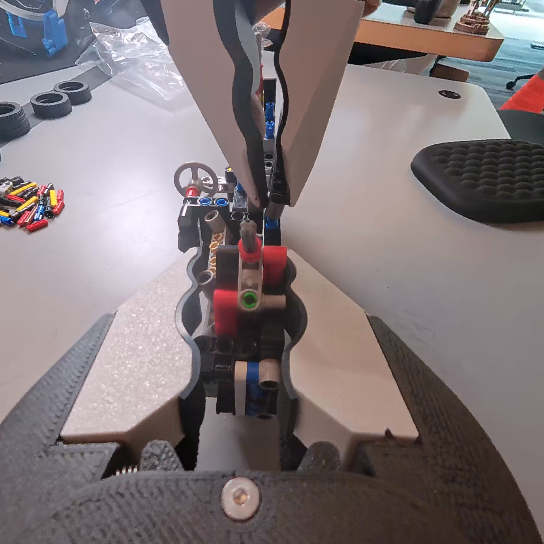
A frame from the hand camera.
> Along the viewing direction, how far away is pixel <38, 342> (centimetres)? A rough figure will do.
18
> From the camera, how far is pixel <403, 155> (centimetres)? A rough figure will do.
40
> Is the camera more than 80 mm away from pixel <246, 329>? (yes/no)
Yes.
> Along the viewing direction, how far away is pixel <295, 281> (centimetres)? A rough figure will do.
11
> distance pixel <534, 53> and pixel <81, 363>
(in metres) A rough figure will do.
5.34
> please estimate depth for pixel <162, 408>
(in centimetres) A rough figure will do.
6
